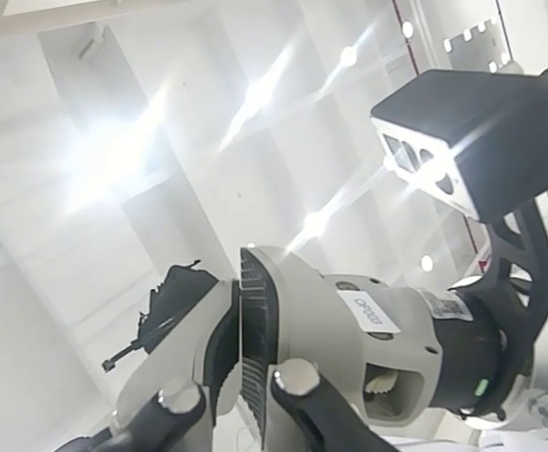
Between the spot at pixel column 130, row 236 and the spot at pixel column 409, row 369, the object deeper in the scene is the spot at pixel column 130, row 236.
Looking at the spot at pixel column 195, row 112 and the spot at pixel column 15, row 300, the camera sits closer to the spot at pixel column 15, row 300.
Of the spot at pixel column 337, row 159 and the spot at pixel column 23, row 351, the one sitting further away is the spot at pixel column 337, row 159.
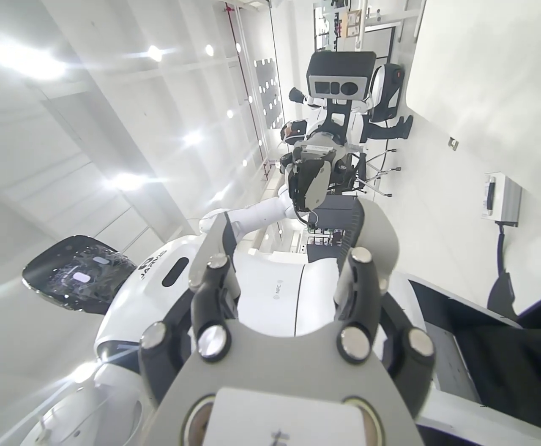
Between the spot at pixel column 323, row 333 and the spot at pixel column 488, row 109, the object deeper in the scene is the spot at pixel column 488, row 109.
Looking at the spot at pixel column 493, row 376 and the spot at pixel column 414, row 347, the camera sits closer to the spot at pixel column 414, row 347.
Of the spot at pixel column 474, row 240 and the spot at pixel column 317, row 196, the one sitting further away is the spot at pixel column 474, row 240.
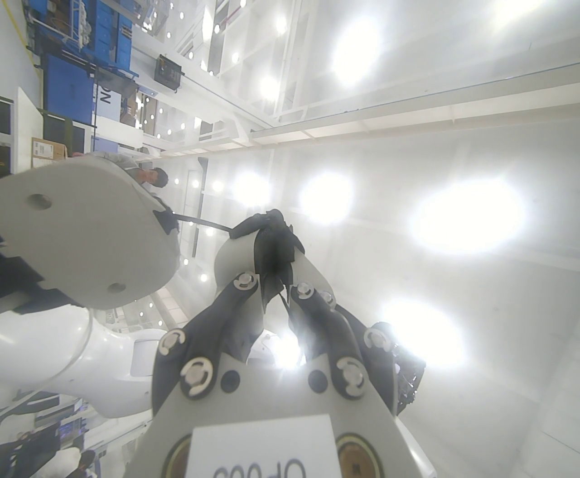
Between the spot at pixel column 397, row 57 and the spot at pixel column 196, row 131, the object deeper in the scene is the spot at pixel column 196, row 131.
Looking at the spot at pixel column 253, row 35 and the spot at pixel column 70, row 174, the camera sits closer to the spot at pixel column 70, row 174.
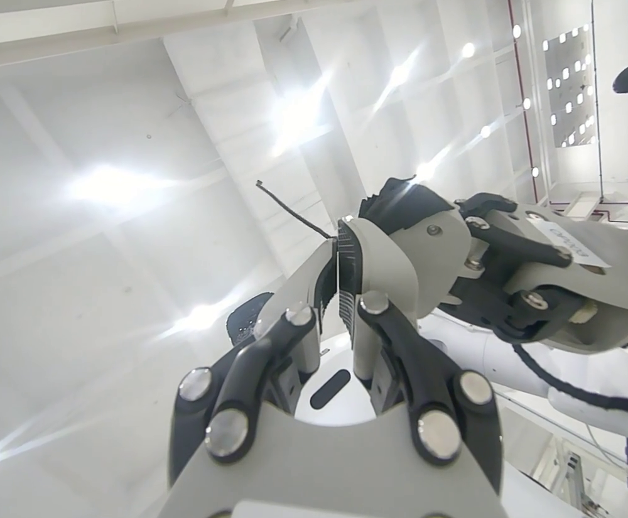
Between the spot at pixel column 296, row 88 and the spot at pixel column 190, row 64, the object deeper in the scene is the spot at pixel column 296, row 88.
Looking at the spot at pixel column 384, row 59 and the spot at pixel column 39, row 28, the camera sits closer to the spot at pixel column 39, row 28.
